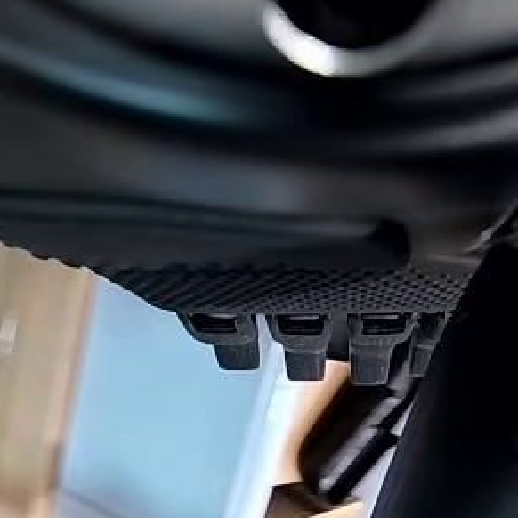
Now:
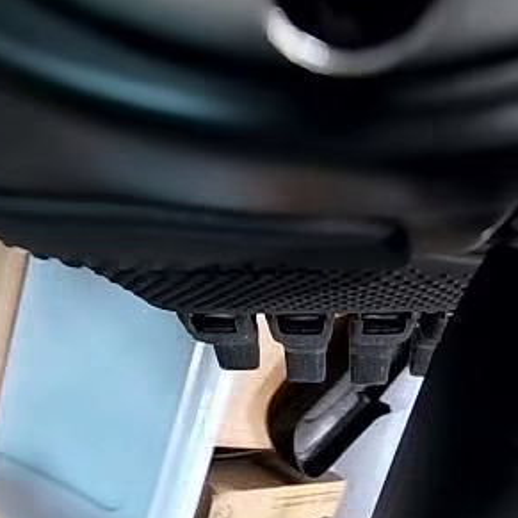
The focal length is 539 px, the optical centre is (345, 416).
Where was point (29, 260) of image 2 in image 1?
[87, 320]
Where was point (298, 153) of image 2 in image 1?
on the gripper
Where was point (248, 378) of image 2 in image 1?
[282, 428]
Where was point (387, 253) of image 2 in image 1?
on the gripper
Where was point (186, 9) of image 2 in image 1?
on the gripper
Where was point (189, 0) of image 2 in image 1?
on the gripper
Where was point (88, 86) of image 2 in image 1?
on the gripper
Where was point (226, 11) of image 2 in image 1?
on the gripper
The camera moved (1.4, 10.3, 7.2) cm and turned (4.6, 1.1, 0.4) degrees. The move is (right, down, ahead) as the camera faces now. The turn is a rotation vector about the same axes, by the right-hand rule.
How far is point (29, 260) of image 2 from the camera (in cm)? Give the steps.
Same point in image 1: (87, 320)
Lens distortion: small
With the camera's turn undone = (87, 320) rotated by (-4.6, -1.1, -0.4) degrees = (77, 365)
Disparity in y = 365 - 260 = 105 px
Pixels from centre = 365 - 416 = -51 px
Depth = (focal length · move down - pixels from centre · move ahead) / disparity = (539 · 10.3 - (-51) · 7.2) / 105 = (5551.7 - (-367.2)) / 105 = 5918.9 / 105 = 56.4 cm
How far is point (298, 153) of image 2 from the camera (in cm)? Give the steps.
Same point in image 1: it moves with the camera, so can't triangulate
Depth by eye ≈ 5.0 cm
